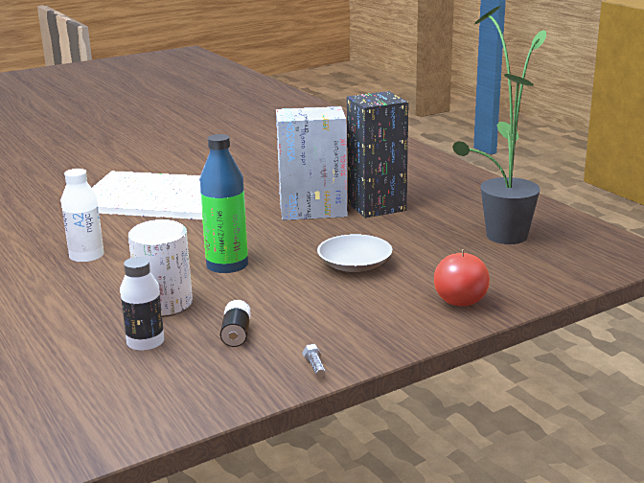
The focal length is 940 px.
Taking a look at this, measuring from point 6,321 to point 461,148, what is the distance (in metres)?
0.68

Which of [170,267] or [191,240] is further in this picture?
[191,240]

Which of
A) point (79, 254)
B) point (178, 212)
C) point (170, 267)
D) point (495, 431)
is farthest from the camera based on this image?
point (495, 431)

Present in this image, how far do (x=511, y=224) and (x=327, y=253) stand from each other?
279mm

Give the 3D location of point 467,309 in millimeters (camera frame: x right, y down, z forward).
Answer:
(191, 89, 1230)

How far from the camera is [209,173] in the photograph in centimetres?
129.2

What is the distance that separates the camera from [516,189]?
1.40 meters

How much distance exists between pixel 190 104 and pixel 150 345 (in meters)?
1.09

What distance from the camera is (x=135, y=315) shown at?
1.13 m

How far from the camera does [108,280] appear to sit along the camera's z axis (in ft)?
4.37

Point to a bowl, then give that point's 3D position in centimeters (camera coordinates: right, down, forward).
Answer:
(355, 252), at (4.9, 1.6, 138.6)

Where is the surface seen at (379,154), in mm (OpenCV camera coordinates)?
(90, -137, 1482)

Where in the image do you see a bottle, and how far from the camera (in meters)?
[141, 306], 1.128 meters

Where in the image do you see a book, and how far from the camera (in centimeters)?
(149,195), 159.8 centimeters

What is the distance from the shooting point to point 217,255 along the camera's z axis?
4.375 ft

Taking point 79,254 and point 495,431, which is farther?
point 495,431

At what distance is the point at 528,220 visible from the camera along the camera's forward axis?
4.595 feet

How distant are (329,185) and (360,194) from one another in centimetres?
5.6

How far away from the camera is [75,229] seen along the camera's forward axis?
1368 millimetres

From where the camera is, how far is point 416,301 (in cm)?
125.2
